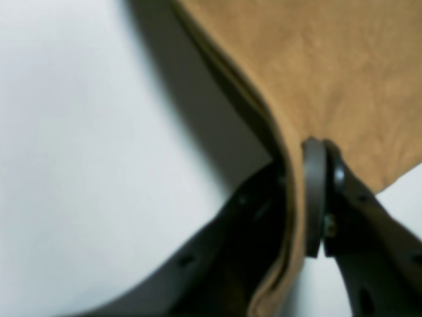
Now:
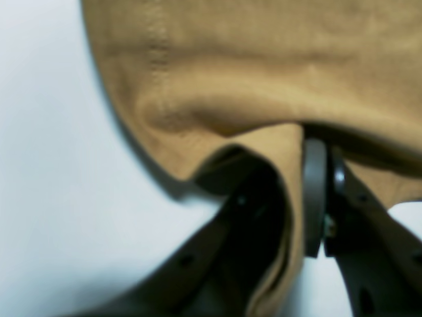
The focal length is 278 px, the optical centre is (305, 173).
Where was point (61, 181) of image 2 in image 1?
out of view
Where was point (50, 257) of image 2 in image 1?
out of view
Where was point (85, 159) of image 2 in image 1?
out of view
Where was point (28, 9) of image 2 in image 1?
out of view
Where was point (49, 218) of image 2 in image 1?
out of view
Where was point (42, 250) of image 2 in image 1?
out of view
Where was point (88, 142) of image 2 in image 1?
out of view
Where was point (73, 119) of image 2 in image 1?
out of view
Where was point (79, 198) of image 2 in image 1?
out of view
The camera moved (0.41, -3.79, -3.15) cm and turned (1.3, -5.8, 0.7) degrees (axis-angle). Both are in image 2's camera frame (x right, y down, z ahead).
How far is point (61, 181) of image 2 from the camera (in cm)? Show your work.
Match in image 1: out of view, so can't triangulate
Estimated depth ≈ 9.0 cm
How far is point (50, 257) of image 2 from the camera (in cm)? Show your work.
Match in image 1: out of view, so can't triangulate
Estimated depth ≈ 9.3 cm
